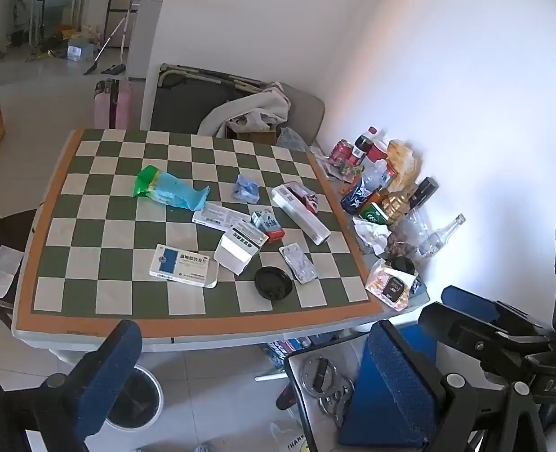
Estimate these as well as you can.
**93 cm: is the table @ [207, 323] farther than that from the camera? Return JSON.**
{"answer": false}

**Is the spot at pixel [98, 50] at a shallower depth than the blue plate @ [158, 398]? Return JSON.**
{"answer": null}

**Which object, the spot at pixel [58, 104] or the spot at pixel [400, 68], has more distance to the camera? Return JSON.**
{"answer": "spot at pixel [58, 104]"}

**Find the blue panel and give the pixel. Return JSON.**
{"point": [387, 408]}

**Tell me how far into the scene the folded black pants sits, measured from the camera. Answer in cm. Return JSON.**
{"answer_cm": null}

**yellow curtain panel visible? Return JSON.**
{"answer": false}

